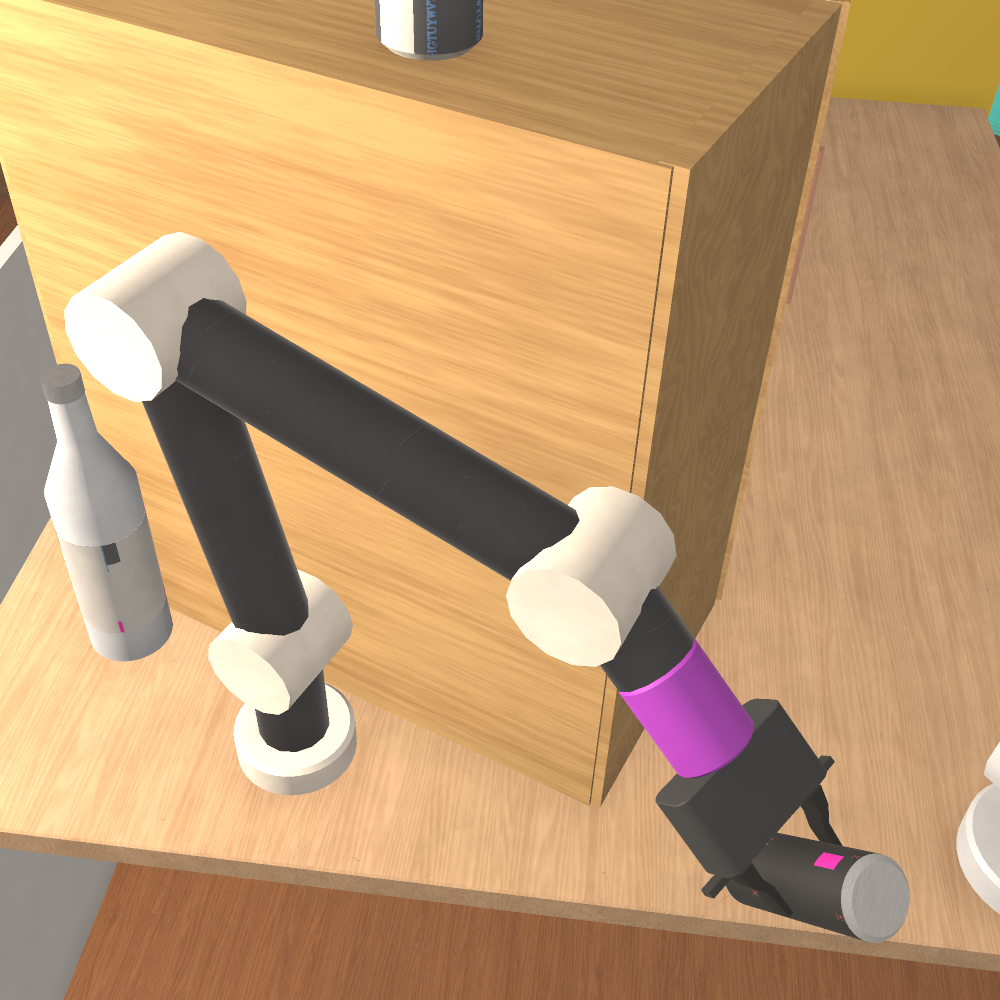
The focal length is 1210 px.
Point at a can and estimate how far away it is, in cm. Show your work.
Position in the image: (832, 887)
Opposite edges: (809, 923), (833, 844)
Size in the image = √((833 − 809)² + (923 − 844)²) = 83 px
Physical size ≈ 5.2 cm
Distance = focal length × physical size / size in the image = 1210 × 5.2 / 83 = 75.8 cm
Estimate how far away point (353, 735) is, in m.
1.026
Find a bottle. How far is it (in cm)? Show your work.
Position in the image: (102, 528)
Opposite edges: (53, 522), (142, 500)
Size in the image = √((142 − 53)² + (522 − 500)²) = 92 px
Physical size ≈ 7.4 cm
Distance = focal length × physical size / size in the image = 1210 × 7.4 / 92 = 97.3 cm
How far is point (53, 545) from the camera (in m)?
1.224
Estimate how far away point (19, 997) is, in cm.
161.3
